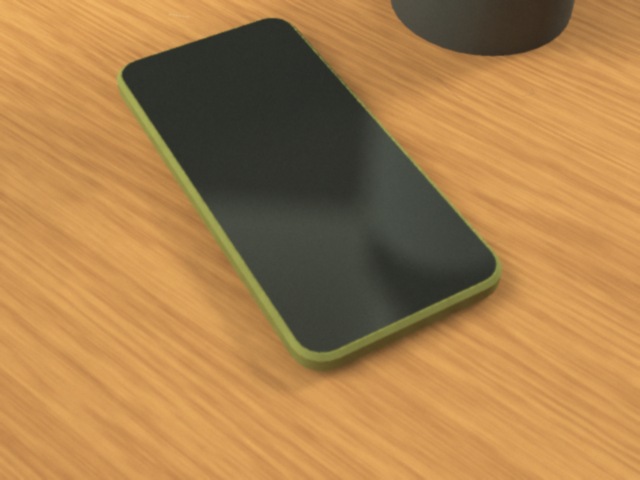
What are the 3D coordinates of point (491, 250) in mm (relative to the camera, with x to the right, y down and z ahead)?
(54, 3, 313)

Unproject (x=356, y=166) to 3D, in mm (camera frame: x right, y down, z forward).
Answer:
(12, -25, 336)

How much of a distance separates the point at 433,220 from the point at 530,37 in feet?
0.354

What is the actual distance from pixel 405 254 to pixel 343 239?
0.020 m

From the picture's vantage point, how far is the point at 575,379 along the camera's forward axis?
0.291m

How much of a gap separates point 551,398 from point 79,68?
8.51 inches

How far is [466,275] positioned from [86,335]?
11.8 cm

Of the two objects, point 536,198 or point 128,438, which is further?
point 536,198

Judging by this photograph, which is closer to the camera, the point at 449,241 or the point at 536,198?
the point at 449,241

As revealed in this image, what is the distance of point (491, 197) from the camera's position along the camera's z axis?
0.339 m

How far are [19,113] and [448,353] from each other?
0.182 meters

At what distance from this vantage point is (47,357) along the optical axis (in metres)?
0.293

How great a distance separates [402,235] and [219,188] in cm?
6.3

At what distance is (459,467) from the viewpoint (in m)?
0.272

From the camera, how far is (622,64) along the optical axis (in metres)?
0.387

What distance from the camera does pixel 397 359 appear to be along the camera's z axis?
295 millimetres

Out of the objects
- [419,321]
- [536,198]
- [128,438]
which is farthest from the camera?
[536,198]

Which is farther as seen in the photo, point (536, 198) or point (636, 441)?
point (536, 198)

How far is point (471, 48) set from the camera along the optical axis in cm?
38.7

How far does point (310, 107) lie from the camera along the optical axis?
1.166ft

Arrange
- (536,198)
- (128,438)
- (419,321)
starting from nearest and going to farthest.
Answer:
(128,438) → (419,321) → (536,198)

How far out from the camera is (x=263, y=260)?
1.012 ft

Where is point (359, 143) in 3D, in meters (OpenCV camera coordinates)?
(0.014, -0.034, 0.344)
